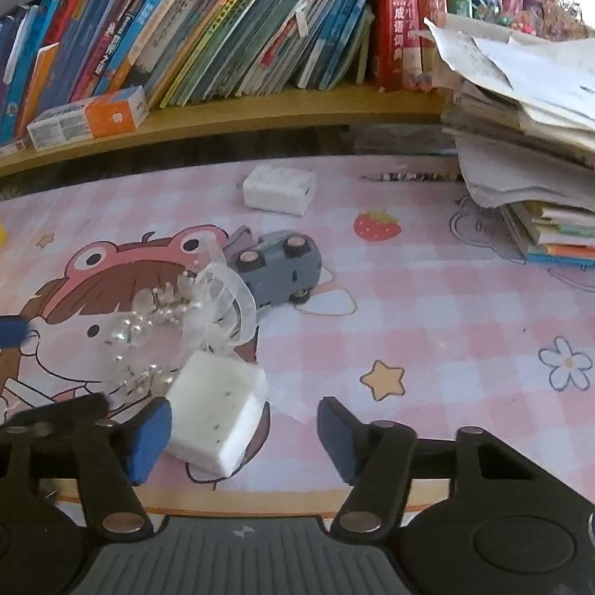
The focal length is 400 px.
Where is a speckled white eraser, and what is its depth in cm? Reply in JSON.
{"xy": [216, 397], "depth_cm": 19.1}
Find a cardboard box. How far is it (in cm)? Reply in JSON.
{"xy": [120, 112], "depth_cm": 40.4}
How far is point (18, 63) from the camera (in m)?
0.400
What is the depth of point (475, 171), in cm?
24.4
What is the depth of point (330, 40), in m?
0.377
